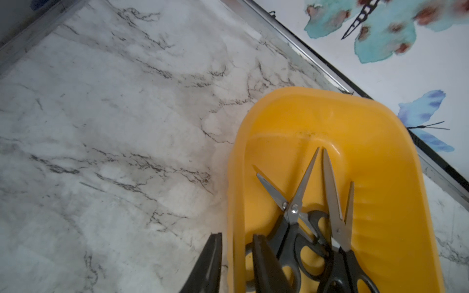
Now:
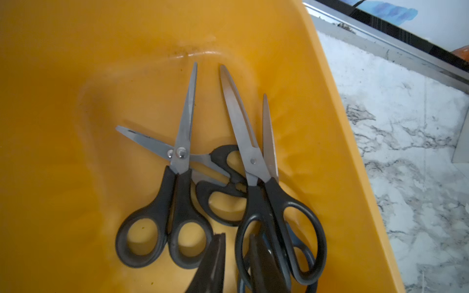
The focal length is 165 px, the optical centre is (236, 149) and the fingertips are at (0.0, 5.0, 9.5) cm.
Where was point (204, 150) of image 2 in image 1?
[304, 209]
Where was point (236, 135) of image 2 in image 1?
[329, 206]
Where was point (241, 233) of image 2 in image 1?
[324, 290]
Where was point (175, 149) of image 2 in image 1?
[291, 204]
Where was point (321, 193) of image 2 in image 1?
[387, 276]
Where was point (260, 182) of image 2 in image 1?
[341, 250]
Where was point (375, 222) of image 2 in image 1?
out of view
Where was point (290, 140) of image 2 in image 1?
[365, 224]
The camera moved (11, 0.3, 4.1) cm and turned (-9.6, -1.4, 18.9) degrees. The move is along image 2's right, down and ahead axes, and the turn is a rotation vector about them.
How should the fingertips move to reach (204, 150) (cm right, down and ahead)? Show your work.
In image 1: (304, 209)
Lens distortion: small
Without the rotation = (304, 209) rotated by (9.6, 1.4, -18.9) degrees = (317, 155)
Disparity in x = 317 - 204 = 113 px
Pixels from centre = 317 - 236 = 81 px
Depth = (focal length * move right - pixels from centre * move ahead) / disparity = (165 * 11 - 81 * 4.1) / 113 = (1815 - 332.1) / 113 = 1482.9 / 113 = 13.1 cm
Right of the camera = (x - centre x) * depth / focal length = (204 - 236) * 13.1 / 165 = -2.5 cm
Down from the camera = (y - centre y) * depth / focal length = (150 - 149) * 13.1 / 165 = 0.1 cm
Offset = (right, down, depth) - fingertips = (-2.5, 0.1, 13.1) - (0.0, 5.0, 9.5) = (-2.5, -4.9, 3.6) cm
Between the fingers? no
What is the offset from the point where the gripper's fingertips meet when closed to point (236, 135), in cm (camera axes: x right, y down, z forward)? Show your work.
In image 1: (329, 206)
Lens distortion: small
Without the rotation = (329, 206) rotated by (9.6, 1.4, -18.9) degrees = (341, 145)
Disparity in x = 341 - 236 = 105 px
Pixels from centre = 341 - 236 = 105 px
Depth = (focal length * move right - pixels from centre * move ahead) / disparity = (165 * 11 - 105 * 4.1) / 105 = (1815 - 430.5) / 105 = 1384.5 / 105 = 13.2 cm
Right of the camera = (x - centre x) * depth / focal length = (236 - 236) * 13.2 / 165 = 0.0 cm
Down from the camera = (y - centre y) * depth / focal length = (135 - 149) * 13.2 / 165 = -1.1 cm
Offset = (right, down, depth) - fingertips = (0.0, -1.1, 13.2) - (0.0, 5.0, 9.5) = (0.0, -6.1, 3.7) cm
Between the fingers? no
